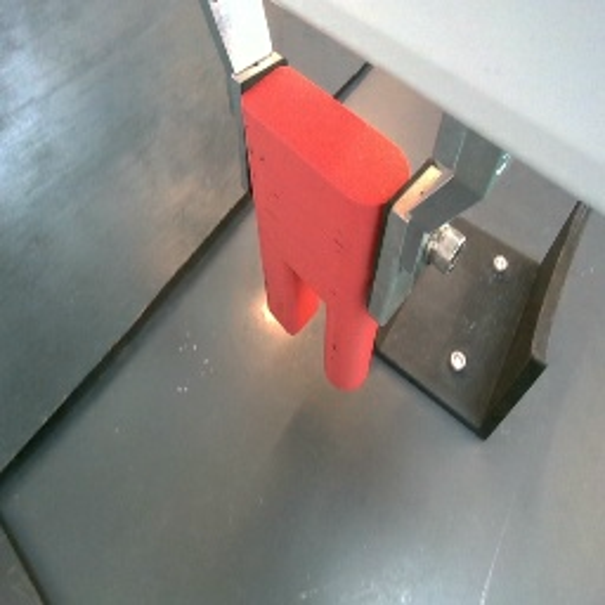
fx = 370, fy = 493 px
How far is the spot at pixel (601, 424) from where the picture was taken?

About 230mm from the camera.

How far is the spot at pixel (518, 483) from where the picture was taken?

About 217mm from the camera.

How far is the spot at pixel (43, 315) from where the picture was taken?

About 235mm from the camera.

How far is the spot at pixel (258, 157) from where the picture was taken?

About 146mm from the camera.

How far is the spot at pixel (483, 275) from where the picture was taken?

About 273mm from the camera.

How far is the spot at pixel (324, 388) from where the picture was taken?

About 247mm from the camera.

